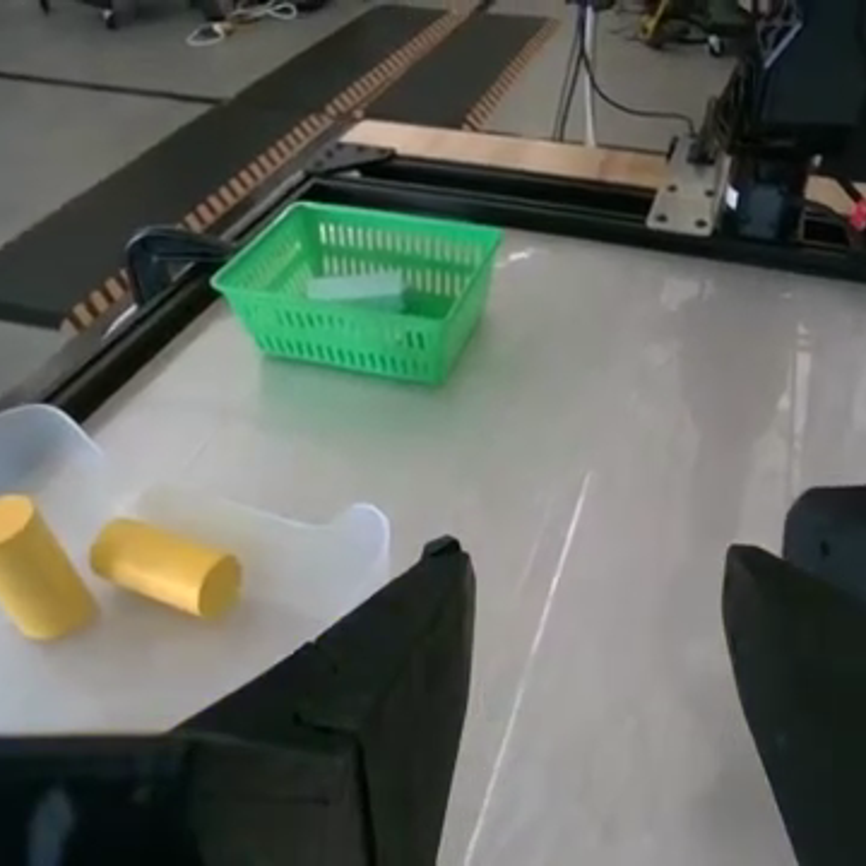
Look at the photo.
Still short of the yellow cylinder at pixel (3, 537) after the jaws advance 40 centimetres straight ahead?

No

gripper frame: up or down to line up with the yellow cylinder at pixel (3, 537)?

Down

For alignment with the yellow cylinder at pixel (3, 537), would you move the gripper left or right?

Left

